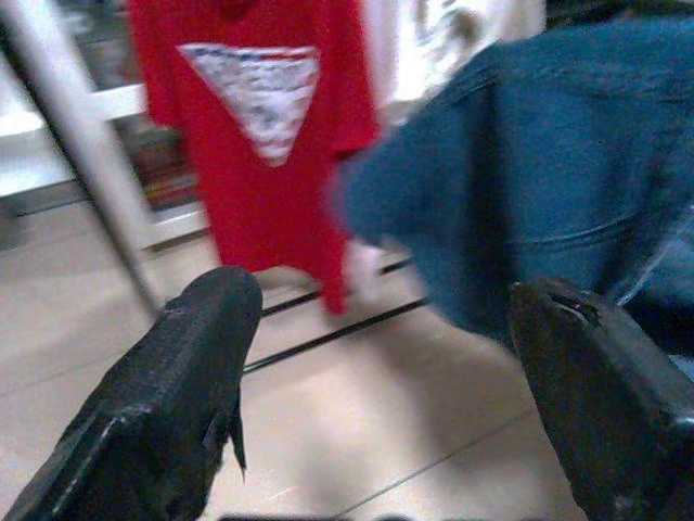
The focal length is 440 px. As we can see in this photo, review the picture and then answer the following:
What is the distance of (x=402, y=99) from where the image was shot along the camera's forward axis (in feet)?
2.125

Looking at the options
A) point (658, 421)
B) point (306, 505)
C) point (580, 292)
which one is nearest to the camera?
point (658, 421)

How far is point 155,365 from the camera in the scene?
0.064 metres

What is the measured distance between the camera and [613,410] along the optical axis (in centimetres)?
6.6

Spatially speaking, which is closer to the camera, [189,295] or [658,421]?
[658,421]

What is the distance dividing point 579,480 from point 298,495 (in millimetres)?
809

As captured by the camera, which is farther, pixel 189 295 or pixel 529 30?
pixel 529 30

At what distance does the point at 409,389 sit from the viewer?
90.5 cm

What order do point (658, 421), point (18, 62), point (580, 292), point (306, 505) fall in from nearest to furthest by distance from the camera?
point (658, 421) < point (580, 292) < point (18, 62) < point (306, 505)

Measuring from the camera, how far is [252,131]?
70.4 cm

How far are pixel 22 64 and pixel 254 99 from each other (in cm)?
28.5

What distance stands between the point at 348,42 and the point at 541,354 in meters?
0.571

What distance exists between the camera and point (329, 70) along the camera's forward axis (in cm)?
60.1

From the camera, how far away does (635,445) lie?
0.061m

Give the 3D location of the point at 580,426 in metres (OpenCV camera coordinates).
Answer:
(0.038, 0.028, 0.073)

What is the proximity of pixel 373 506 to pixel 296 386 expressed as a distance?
27.0 centimetres

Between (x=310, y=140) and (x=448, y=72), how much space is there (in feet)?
0.785

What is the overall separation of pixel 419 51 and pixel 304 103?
7.43 inches

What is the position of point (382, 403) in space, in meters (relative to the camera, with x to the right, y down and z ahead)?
(0.064, 0.289, 0.888)

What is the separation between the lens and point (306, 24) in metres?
0.572

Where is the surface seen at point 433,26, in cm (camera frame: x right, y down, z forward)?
(12.2, -34.0, 64.8)

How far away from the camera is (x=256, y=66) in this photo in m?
0.628

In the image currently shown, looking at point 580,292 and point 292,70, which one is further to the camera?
point 292,70
